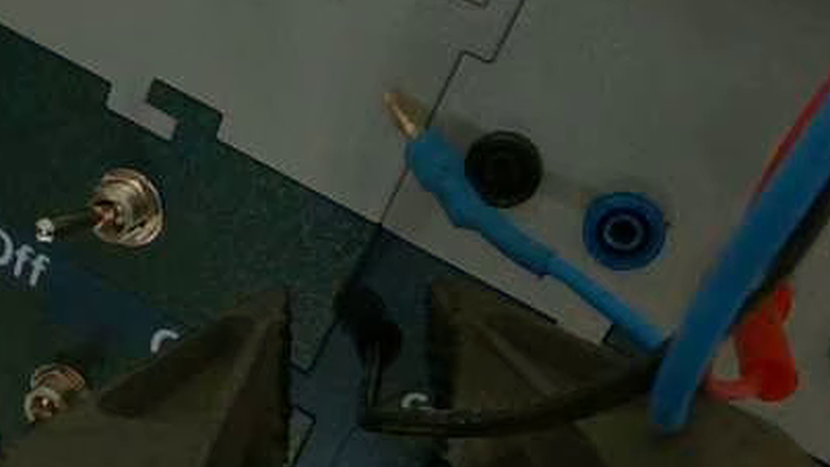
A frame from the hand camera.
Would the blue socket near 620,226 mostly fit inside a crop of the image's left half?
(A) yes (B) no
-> B
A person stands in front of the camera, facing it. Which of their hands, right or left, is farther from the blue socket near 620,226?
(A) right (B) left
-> A
